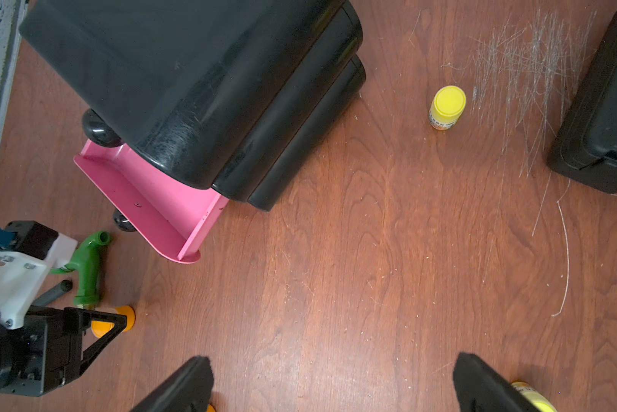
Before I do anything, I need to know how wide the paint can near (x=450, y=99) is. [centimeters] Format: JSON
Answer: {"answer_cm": 3.2}
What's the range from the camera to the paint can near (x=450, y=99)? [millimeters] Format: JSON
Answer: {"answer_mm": 276}
